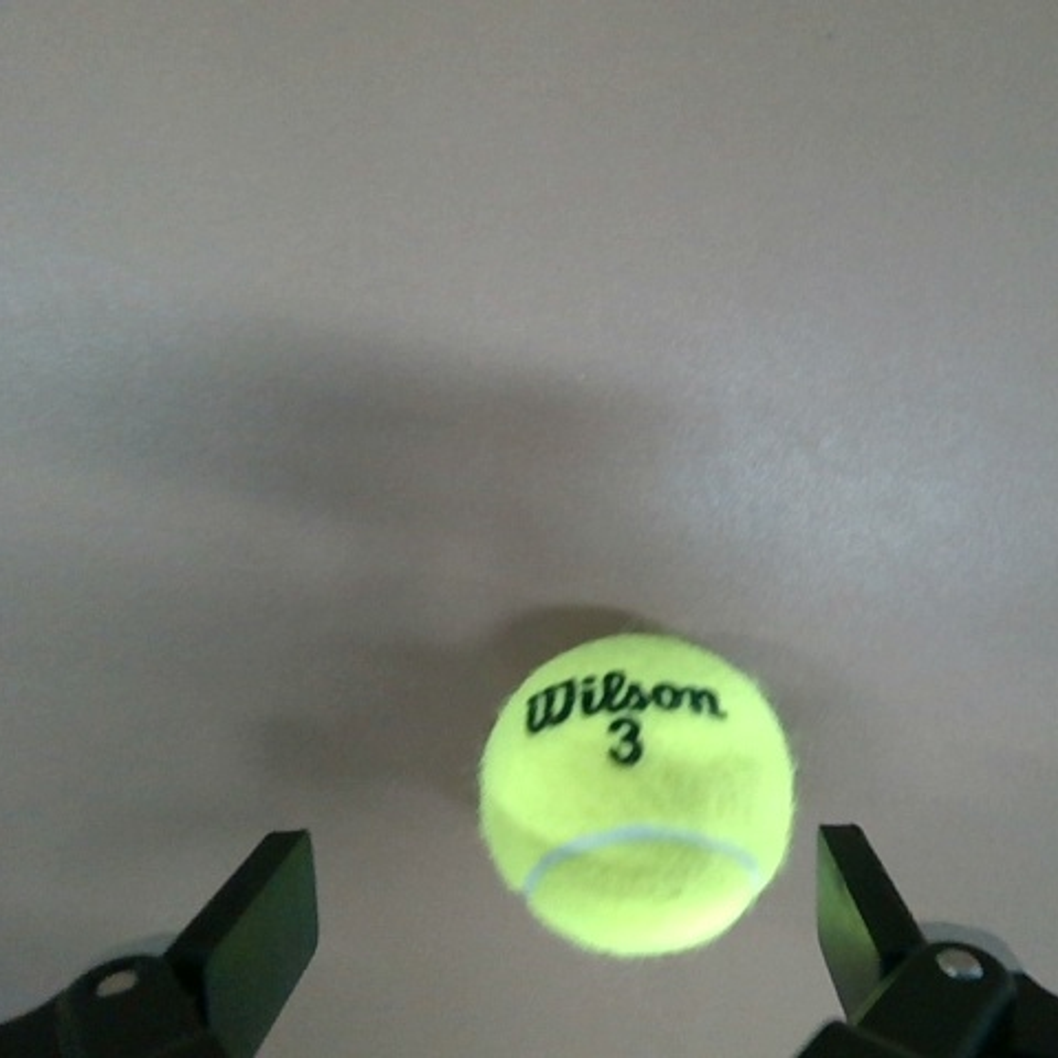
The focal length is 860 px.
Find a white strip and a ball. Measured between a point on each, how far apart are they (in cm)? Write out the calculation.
White strip: pixel (644, 832), depth ≈ 15.8 cm
Ball: pixel (640, 761), depth ≈ 16.2 cm
Difference across the image ≈ 1.2 cm
Depth difference = 16.2 - 15.8 = 0.4 cm
Straight-line distance = sqrt(difference across the image^2 + depth difference^2) = sqrt(1.2^2 + 0.4^2) = 1.3 cm
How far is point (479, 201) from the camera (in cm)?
20.8
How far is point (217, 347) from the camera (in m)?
0.210
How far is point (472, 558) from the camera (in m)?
0.216
